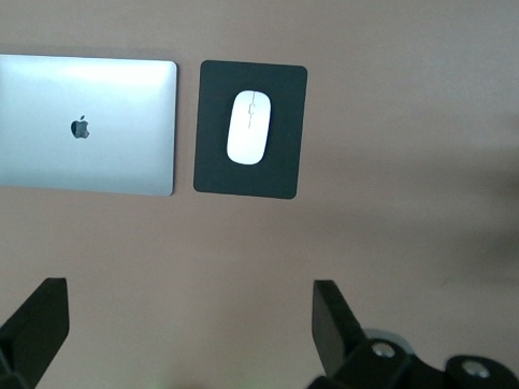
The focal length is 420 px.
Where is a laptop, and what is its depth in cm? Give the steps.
Pixel: (77, 123)
Endpoints: (77, 190), (82, 59)
Size in the image = √((82 − 77)² + (190 − 59)²) = 131 px
True size ≈ 21.0 cm
Distance from the camera = focal length × true size ÷ size in the image = 420 × 21.0 ÷ 131 = 67.3 cm
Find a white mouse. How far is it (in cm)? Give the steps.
Pixel: (249, 123)
Endpoints: (243, 163), (254, 92)
Size in the image = √((254 − 243)² + (163 − 92)²) = 72 px
True size ≈ 11.0 cm
Distance from the camera = focal length × true size ÷ size in the image = 420 × 11.0 ÷ 72 = 64.2 cm
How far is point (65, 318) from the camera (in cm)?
15.1
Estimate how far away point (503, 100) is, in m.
0.626
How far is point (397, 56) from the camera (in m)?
0.627
